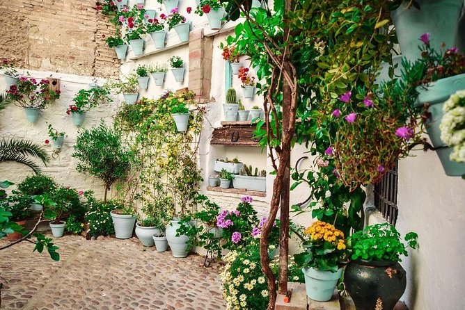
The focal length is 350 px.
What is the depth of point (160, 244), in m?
5.734
